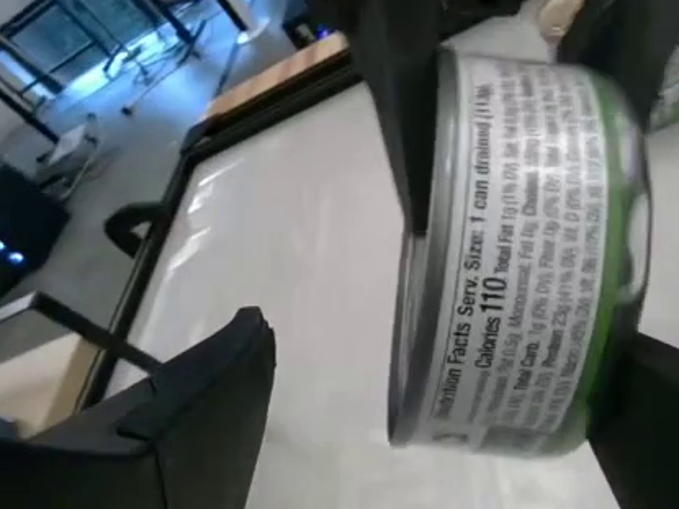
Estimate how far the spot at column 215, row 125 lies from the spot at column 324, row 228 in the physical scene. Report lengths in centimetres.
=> 36 cm
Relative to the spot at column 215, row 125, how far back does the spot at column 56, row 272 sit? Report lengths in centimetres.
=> 231 cm
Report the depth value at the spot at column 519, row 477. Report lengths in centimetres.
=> 27 cm
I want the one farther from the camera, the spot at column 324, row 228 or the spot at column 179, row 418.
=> the spot at column 324, row 228
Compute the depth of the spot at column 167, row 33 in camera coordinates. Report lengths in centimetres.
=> 435 cm
